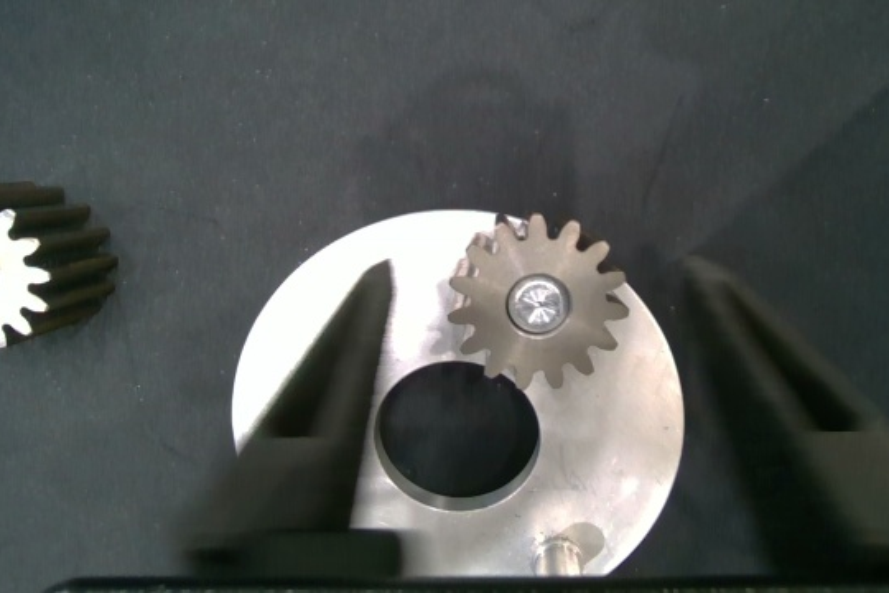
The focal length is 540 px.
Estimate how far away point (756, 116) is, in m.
0.147
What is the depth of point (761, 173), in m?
0.151
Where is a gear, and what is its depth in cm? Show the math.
Position in the image: (539, 302)
Edges: (461, 301), (618, 301)
Size in the image = 618 − 461 = 157 px
Actual size ≈ 3.4 cm
Depth = focal length × actual size ÷ size in the image = 540 × 3.4 ÷ 157 = 11.7 cm
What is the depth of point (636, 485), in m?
0.166
